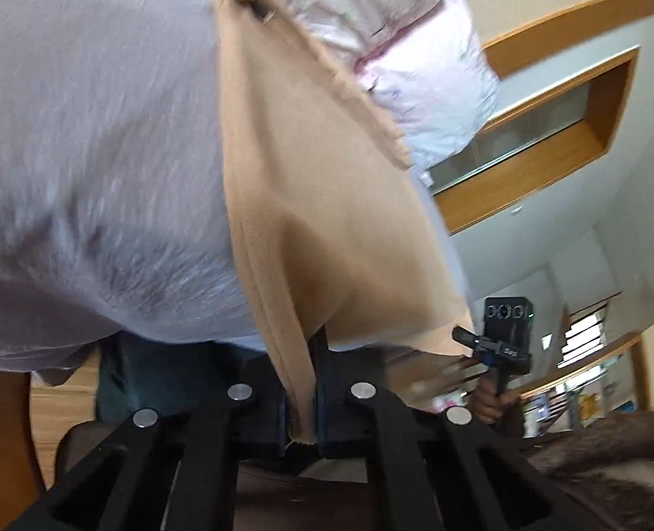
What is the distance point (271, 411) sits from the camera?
2.95 inches

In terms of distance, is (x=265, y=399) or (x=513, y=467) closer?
(x=513, y=467)

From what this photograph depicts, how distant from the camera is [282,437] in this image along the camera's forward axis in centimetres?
6.8

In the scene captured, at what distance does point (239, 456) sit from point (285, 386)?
0.072ft

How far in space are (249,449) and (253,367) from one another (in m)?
0.027

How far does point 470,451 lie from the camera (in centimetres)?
5.9

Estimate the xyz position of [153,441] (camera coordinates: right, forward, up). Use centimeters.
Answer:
(-3.5, 5.9, -3.6)

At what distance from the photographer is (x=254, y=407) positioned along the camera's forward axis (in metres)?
0.076

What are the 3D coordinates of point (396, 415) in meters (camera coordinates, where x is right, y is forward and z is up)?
(0.015, 0.070, -0.032)

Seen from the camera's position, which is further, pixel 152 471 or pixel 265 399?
pixel 265 399

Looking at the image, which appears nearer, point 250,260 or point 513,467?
point 513,467

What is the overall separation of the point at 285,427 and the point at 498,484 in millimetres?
48

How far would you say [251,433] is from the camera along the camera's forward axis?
68 millimetres

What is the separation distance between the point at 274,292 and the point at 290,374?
0.020 metres

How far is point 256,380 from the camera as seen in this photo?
8.6 cm

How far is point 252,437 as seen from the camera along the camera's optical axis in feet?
0.220

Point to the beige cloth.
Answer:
(304,209)

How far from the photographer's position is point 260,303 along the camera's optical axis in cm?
8.5
